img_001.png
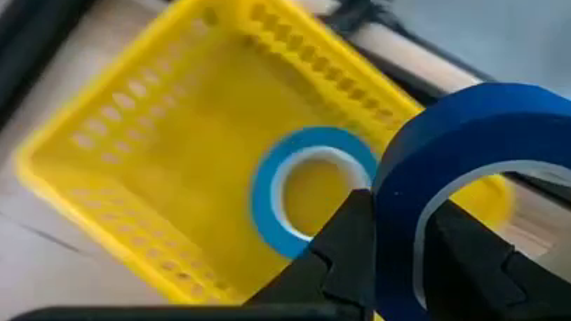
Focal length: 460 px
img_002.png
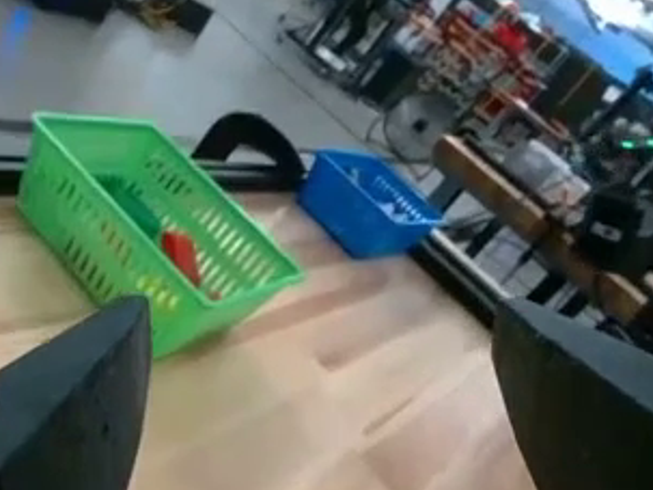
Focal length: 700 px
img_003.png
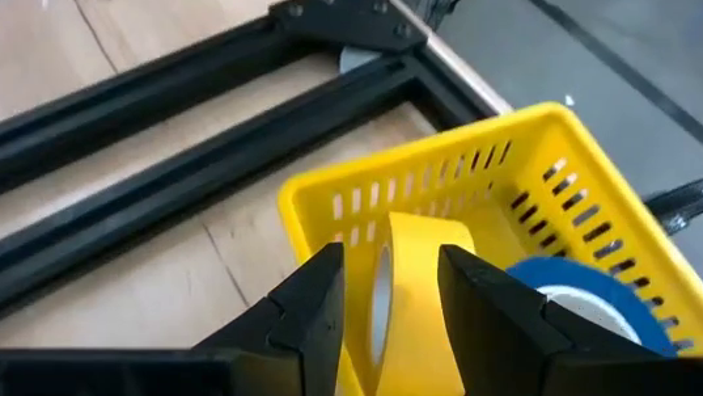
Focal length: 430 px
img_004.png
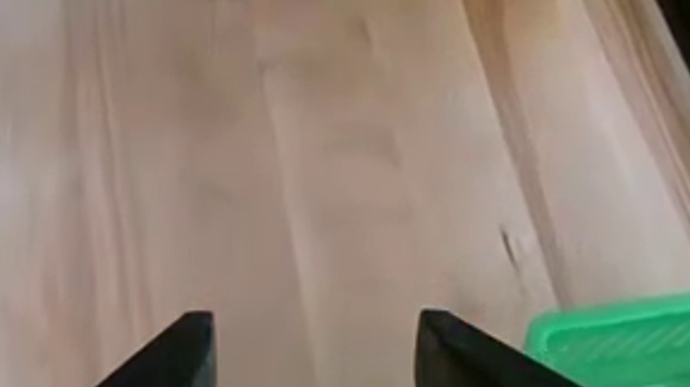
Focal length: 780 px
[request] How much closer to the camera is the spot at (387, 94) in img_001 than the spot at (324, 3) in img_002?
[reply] 159.8 inches.
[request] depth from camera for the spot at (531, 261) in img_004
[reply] 10.7 inches.
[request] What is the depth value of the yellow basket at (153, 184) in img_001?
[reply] 8.7 inches.
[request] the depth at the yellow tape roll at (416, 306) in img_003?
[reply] 4.6 inches.
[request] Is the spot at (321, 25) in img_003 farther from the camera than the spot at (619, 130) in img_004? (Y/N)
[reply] N.
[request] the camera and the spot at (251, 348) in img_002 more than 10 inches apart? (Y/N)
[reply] Y.
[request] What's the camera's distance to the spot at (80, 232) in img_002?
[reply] 14.5 inches.
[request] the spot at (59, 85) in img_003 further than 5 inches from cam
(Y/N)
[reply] Y.
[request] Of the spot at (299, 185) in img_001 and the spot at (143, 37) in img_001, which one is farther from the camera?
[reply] The spot at (299, 185) in img_001.
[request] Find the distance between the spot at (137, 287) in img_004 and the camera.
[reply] 8.9 inches.
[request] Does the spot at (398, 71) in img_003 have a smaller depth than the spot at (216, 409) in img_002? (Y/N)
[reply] Y.
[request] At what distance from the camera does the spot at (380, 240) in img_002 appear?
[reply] 26.5 inches.
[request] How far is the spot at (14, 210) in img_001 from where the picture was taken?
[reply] 8.5 inches.
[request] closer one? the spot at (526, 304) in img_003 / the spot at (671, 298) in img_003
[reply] The spot at (526, 304) in img_003.
